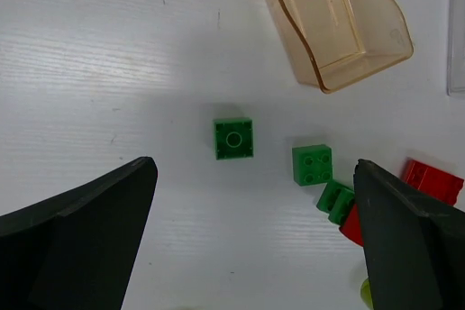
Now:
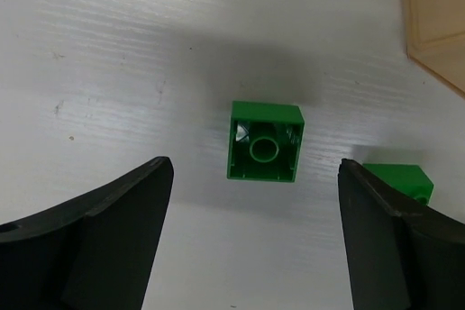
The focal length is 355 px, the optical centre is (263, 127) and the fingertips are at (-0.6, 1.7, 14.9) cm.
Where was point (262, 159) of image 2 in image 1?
[234, 145]
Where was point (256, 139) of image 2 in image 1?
[228, 134]
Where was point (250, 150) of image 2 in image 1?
[227, 141]
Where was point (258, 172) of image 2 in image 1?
[232, 153]
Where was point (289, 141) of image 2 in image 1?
[246, 132]
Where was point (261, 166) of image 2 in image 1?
[234, 149]
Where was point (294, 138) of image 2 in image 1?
[248, 130]
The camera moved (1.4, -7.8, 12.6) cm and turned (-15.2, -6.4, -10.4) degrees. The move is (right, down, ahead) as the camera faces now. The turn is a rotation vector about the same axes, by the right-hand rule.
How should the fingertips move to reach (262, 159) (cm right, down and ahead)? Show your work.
Same point in image 1: (234, 145)
Lens distortion: small
With the camera's turn undone = (234, 145) rotated by (15.2, 6.4, 10.4) degrees = (279, 48)
Parallax in y = 48 - 159 = -111 px
Pixels from centre = 48 - 127 = -79 px
Depth = (focal length · move down - pixels from centre · move ahead) / parallax = (355 · (-7.8) - (-79) · 12.6) / (-111) = (-2769 - (-995.4)) / (-111) = -1773.6 / (-111) = 16.0 cm
Right of the camera = (x - centre x) · depth / focal length = (262 - 263) · 16.0 / 355 = 0.0 cm
Down from the camera = (y - centre y) · depth / focal length = (159 - 127) · 16.0 / 355 = 1.4 cm
From the fingertips = (right, down, depth) - fingertips = (0.0, 1.4, 16.0) - (-0.6, 1.7, 14.9) = (0.6, -0.3, 1.1) cm
Is that point where the fingertips would close? maybe
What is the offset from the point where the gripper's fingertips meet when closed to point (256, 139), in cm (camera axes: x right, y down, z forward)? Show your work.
Same point in image 1: (228, 134)
Lens distortion: small
With the camera's turn undone = (228, 134) rotated by (15.2, 6.4, 10.4) degrees = (275, 36)
Parallax in y = 36 - 139 = -103 px
Pixels from centre = 36 - 127 = -91 px
Depth = (focal length · move down - pixels from centre · move ahead) / parallax = (355 · (-7.8) - (-91) · 12.6) / (-103) = (-2769 - (-1146.6)) / (-103) = -1622.4 / (-103) = 15.8 cm
Right of the camera = (x - centre x) · depth / focal length = (256 - 263) · 15.8 / 355 = -0.3 cm
Down from the camera = (y - centre y) · depth / focal length = (139 - 127) · 15.8 / 355 = 0.5 cm
From the fingertips = (right, down, depth) - fingertips = (-0.3, 0.5, 15.8) - (-0.6, 1.7, 14.9) = (0.3, -1.2, 0.9) cm
Is that point where the fingertips would close? maybe
